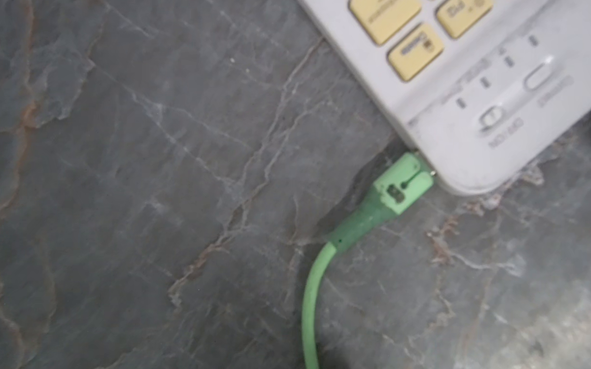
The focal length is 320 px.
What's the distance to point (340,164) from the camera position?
The depth is 9.4 cm.
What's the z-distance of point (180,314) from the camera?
Estimated at 9.6 cm.
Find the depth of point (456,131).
Close to 8.7 cm.
